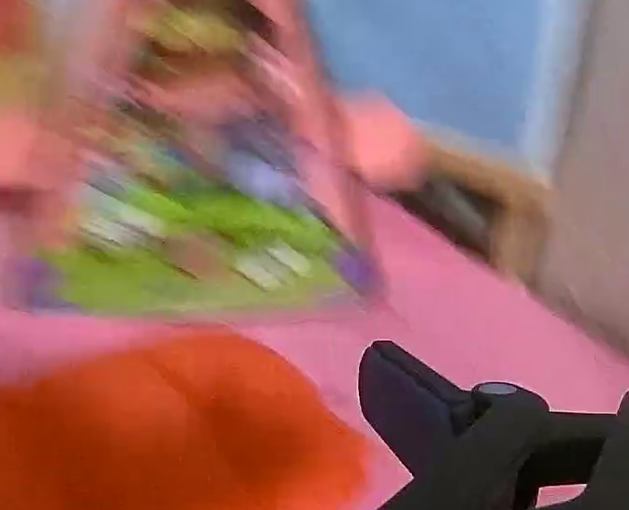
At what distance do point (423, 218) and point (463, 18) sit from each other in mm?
127

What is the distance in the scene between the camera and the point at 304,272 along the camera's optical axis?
336 mm

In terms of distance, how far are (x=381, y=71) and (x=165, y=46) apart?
0.565ft

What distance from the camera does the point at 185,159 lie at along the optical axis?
1.002ft

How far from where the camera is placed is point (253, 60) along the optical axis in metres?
0.29

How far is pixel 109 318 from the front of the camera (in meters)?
0.32

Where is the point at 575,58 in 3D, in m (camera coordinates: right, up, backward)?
(0.144, 0.100, -0.349)

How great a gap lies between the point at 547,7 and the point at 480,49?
1.83 inches

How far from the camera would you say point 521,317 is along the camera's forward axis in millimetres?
382

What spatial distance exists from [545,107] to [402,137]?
0.08 metres

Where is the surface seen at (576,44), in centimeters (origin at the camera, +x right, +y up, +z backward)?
(14.4, 10.6, -34.6)

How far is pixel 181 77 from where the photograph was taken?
0.931 ft

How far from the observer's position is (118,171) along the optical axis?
0.991ft

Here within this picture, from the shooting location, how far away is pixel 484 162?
388 millimetres

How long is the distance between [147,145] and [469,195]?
8.12 inches

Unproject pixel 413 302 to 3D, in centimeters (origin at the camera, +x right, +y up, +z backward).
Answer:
(5.4, -2.6, -38.0)

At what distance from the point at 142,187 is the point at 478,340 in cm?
18.9

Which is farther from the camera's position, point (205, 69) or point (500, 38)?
point (500, 38)

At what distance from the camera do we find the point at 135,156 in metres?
0.30

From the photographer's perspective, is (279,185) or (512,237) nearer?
(279,185)
